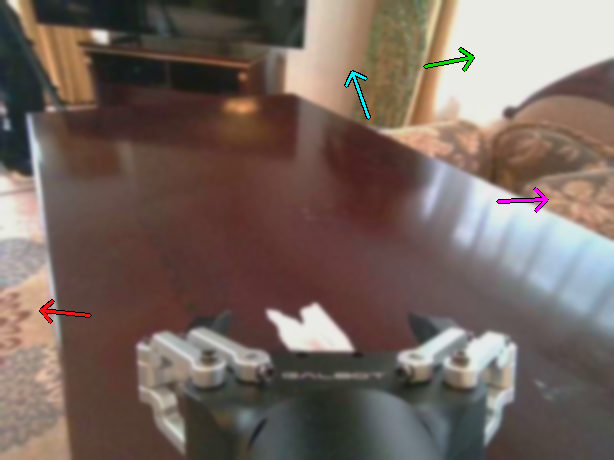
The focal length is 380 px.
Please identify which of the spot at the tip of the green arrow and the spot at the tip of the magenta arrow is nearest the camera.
spot at the tip of the magenta arrow
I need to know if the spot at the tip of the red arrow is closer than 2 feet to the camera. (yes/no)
no
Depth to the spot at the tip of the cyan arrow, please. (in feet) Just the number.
9.1
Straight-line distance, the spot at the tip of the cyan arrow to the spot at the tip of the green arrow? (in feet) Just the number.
2.7
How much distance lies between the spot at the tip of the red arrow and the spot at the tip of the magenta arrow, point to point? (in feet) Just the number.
5.4
